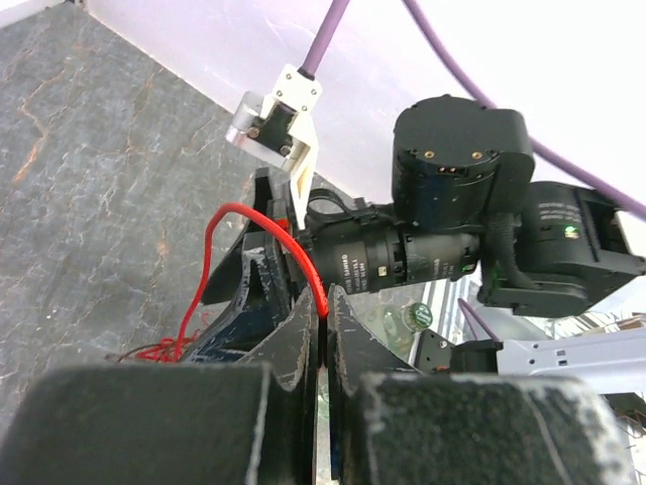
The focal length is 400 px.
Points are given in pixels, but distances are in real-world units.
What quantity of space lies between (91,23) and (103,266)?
0.398m

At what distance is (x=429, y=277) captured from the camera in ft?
0.826

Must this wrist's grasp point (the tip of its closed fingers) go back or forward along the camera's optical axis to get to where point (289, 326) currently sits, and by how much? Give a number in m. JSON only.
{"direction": "back", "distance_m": 0.049}

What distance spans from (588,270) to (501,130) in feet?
0.314

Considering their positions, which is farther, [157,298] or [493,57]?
[493,57]

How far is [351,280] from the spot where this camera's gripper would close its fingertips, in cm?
9.7

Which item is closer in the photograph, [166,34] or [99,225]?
[99,225]

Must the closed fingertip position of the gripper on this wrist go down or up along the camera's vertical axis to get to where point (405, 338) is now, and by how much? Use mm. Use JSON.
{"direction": "down", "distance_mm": 82}

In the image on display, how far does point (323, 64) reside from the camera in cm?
57.9

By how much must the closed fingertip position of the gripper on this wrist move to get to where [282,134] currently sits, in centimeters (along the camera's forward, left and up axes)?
(5.6, 2.2, 7.6)

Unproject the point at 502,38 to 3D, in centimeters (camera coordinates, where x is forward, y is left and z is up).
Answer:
(48.7, -21.5, 25.4)

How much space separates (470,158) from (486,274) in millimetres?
87

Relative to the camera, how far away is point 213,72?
2.104 feet

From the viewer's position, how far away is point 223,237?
52.5 centimetres

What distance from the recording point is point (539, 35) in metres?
0.472

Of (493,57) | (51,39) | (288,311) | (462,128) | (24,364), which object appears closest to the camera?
(462,128)

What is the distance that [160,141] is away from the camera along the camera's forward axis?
0.547 meters

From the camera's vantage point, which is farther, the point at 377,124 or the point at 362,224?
the point at 377,124

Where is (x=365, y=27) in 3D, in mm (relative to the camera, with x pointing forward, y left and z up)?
(527, -49, 289)

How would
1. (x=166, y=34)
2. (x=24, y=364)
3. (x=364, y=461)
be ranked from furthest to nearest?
(x=166, y=34), (x=24, y=364), (x=364, y=461)

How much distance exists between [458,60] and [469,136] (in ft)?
1.285

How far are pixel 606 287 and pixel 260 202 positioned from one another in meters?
0.223

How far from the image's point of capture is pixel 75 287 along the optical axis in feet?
1.349

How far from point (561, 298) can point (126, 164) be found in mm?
503

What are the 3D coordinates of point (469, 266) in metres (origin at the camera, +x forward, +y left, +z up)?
(0.249, -0.089, -0.014)

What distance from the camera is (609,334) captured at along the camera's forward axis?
39.2 cm

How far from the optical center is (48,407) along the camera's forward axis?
3.3cm
